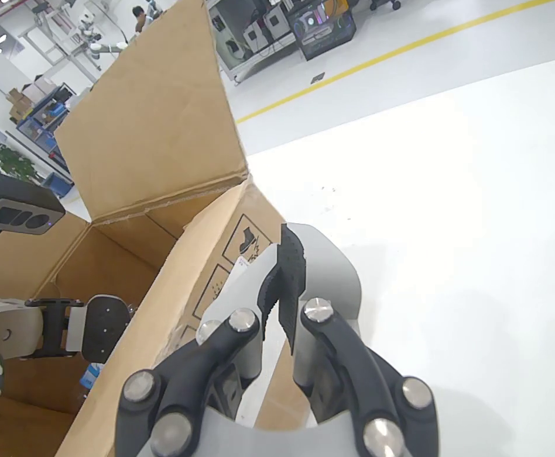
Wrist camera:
Camera distance of point 246,326? Reply in plain English. -> Estimated at 8.2 cm.
Point 465,328 and point 85,57: which one is nearer to the camera? Reply in plain English. -> Point 465,328 is closer.
Taking 4 cm as the threshold, is point 329,342 beyond it from the camera? Reply YES or NO. -> YES.
Depth comparison between point 304,105 and point 10,10: which is farther? Reply in plain English. -> point 10,10
How much is the distance from point 226,106 to point 304,105? Reply in plain English. -> I get 216.3 cm.
Where along the depth axis is point 226,106, counting from the camera? Reply in plain English. -> Somewhere near 18.3 cm.
